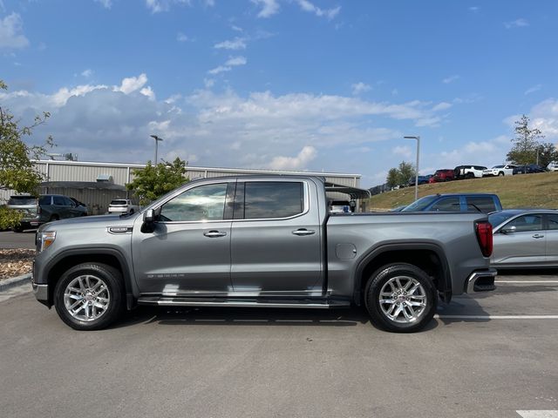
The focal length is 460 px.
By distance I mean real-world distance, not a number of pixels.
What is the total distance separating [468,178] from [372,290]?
55256 millimetres

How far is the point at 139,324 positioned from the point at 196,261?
49.8 inches

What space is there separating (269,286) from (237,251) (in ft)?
1.93

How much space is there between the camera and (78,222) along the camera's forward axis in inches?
228

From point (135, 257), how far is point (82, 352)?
121cm

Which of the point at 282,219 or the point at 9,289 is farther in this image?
the point at 9,289

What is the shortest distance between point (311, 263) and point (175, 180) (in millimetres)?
25685

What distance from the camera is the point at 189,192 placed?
5.86m

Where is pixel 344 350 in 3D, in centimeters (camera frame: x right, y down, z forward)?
(72, 155, 501)

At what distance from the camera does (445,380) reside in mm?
4207

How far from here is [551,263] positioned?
9734mm

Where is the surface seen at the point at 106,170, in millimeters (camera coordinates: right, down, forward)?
(-15403, -3471, 40938)

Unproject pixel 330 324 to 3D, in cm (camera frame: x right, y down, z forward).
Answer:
(67, 151, 599)

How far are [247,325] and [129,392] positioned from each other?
2159mm

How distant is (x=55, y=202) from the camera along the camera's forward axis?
837 inches

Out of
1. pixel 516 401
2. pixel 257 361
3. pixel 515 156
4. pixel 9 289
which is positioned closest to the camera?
pixel 516 401

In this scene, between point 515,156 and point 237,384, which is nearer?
point 237,384

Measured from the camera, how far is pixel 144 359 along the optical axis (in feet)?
15.6

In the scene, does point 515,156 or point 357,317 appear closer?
point 357,317

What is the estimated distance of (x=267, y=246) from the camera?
18.2 feet

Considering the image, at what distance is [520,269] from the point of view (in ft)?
33.7

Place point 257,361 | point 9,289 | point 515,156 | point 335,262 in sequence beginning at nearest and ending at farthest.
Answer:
point 257,361
point 335,262
point 9,289
point 515,156

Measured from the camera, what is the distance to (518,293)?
812cm
